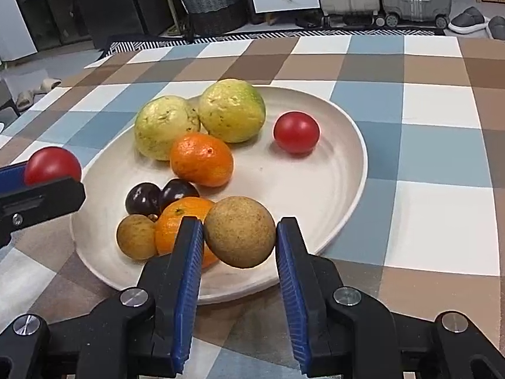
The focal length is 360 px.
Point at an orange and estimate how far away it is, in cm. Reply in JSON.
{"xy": [201, 159], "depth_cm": 21.8}
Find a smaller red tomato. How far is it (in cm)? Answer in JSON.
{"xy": [296, 133], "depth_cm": 23.7}
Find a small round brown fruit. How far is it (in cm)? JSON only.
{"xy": [240, 233], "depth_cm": 11.4}
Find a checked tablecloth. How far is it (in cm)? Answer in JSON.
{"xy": [455, 147], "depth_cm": 22.0}
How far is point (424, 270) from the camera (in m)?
0.157
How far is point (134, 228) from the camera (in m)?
0.191
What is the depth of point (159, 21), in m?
2.143
